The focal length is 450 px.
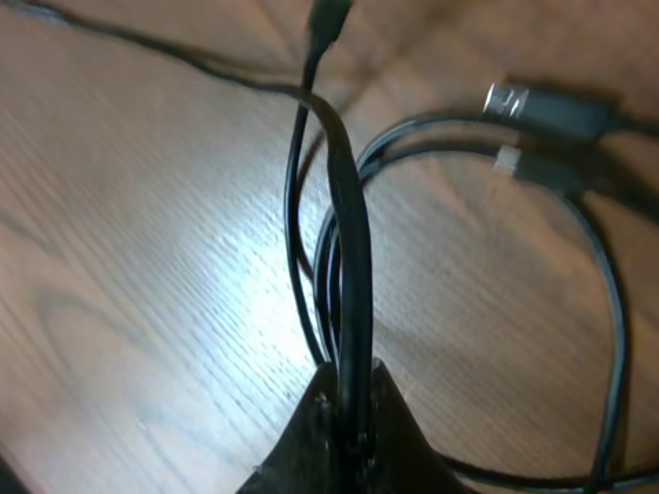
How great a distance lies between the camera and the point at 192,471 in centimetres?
27.5

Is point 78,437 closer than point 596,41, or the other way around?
point 596,41

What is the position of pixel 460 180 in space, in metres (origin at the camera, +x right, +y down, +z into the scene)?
(0.054, -0.027, 0.181)

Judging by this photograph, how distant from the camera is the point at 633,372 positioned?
0.171 m

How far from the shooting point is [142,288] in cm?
25.8

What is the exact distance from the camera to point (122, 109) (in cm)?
23.7

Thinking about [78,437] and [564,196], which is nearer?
[564,196]

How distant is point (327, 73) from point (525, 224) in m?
0.104

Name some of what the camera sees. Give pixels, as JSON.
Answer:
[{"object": "cable", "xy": [346, 206]}]

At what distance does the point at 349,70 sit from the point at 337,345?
0.407 ft

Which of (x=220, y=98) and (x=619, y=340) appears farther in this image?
(x=220, y=98)

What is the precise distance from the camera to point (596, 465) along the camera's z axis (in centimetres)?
18.3

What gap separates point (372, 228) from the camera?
199mm

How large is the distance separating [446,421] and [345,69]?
165mm

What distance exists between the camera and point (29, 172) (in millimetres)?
272

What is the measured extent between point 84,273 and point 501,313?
239 mm

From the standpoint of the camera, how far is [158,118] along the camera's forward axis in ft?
0.753

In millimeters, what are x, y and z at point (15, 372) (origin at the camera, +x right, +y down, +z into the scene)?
(-225, 90, 321)
